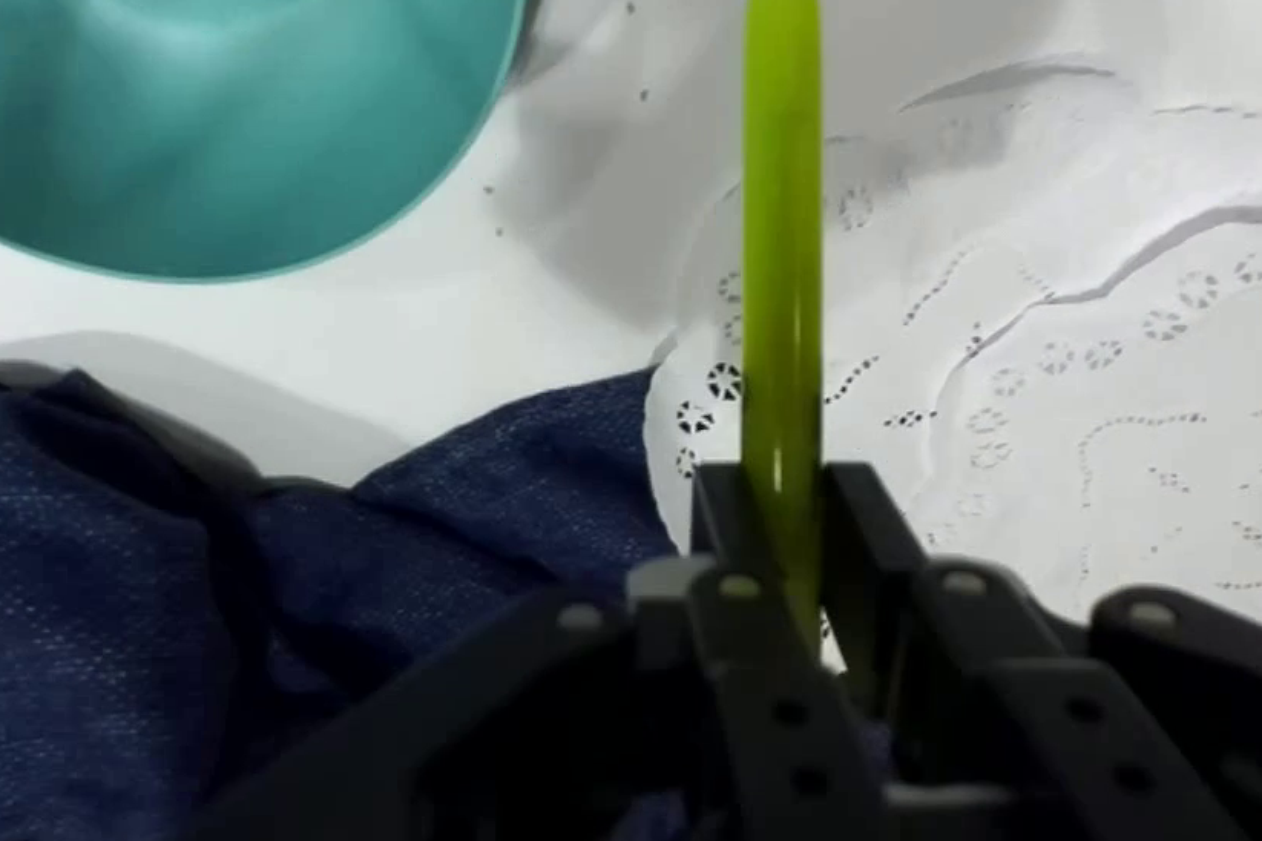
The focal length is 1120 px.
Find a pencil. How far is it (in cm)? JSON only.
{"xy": [782, 227], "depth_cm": 15.6}
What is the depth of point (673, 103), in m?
0.34
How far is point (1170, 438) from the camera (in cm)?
42.7
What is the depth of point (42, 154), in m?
0.28
